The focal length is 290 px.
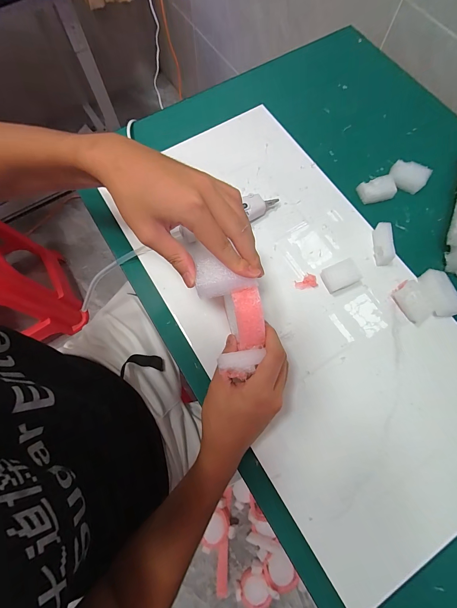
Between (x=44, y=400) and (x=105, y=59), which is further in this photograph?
(x=105, y=59)

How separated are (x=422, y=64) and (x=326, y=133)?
0.26 m

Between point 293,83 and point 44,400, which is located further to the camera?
point 293,83

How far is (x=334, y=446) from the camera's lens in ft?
1.05

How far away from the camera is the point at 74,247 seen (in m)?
1.31

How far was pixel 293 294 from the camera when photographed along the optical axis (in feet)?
1.23

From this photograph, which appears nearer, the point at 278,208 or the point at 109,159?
the point at 109,159

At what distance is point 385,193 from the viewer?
16.36 inches

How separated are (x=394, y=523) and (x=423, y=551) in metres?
0.04

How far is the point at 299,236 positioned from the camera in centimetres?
39.9

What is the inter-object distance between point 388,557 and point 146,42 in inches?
71.15

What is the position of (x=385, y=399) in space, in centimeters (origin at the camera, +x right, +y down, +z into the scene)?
(18.3, 11.1, 33.5)

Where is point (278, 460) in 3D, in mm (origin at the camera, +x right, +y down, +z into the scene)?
(55, 171, 314)

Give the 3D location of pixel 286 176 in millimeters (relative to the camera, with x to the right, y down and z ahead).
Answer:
(86, -191, 429)

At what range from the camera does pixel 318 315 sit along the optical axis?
1.199ft

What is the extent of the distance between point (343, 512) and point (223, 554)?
2.679ft

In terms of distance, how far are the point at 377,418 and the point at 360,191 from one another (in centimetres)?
31.3

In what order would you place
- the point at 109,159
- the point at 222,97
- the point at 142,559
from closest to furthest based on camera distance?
1. the point at 109,159
2. the point at 142,559
3. the point at 222,97

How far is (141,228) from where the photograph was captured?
0.774ft

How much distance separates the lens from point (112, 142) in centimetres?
23.6

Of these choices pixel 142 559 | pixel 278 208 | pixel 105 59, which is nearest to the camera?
pixel 142 559

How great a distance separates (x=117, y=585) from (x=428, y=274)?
497mm

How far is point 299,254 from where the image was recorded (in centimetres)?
38.9
